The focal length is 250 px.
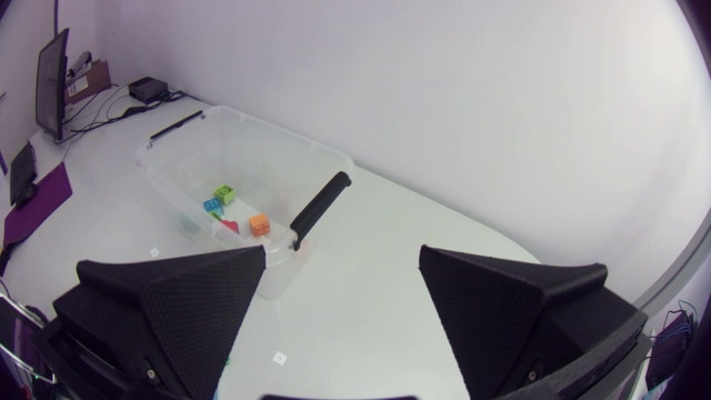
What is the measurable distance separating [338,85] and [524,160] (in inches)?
17.80

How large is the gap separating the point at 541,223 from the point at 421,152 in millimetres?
361

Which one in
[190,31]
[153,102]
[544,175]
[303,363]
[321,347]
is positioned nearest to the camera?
[303,363]

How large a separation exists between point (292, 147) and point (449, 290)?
0.32 meters

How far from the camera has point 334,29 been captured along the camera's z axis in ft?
1.56

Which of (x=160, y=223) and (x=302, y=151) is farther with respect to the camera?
(x=160, y=223)

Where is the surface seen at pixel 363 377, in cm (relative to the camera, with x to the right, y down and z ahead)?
(2.5, 25.9, 27.3)

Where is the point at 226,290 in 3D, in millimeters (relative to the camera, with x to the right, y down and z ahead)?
(-37, 32, 68)

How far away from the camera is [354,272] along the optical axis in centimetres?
40.5

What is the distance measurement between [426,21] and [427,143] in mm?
264

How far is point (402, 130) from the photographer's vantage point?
0.54 meters

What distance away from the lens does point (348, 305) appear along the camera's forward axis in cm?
35.7

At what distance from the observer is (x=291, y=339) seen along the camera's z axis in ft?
0.99

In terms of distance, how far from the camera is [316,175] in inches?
14.37

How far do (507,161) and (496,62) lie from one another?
0.21m

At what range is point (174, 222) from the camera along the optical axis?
40.1cm

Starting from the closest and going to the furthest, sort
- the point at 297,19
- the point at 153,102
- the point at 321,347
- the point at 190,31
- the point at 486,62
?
the point at 321,347 < the point at 486,62 < the point at 297,19 < the point at 190,31 < the point at 153,102

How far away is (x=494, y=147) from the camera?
0.46 metres

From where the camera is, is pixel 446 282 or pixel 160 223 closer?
pixel 446 282

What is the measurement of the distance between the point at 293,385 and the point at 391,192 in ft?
1.45

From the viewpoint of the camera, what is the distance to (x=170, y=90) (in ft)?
2.81

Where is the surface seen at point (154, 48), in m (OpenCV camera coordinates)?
(-0.872, -0.636, 0.777)

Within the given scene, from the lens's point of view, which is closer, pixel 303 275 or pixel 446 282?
pixel 446 282
